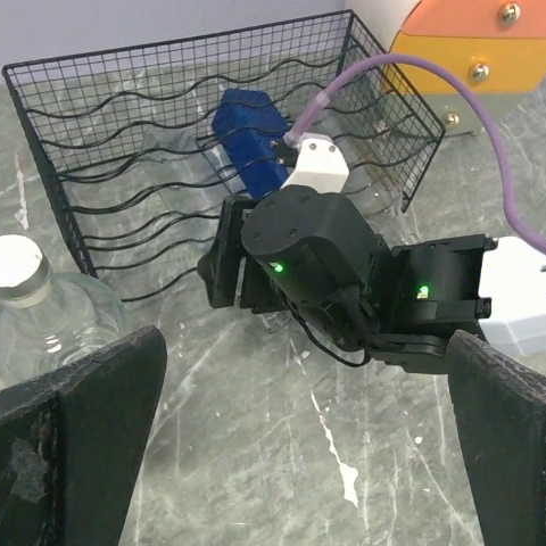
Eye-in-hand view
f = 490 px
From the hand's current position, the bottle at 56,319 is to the left.
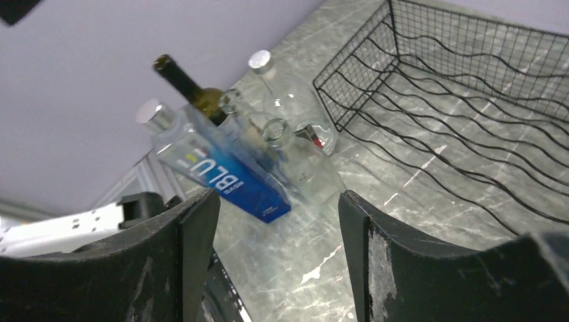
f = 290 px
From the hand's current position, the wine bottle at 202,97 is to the left.
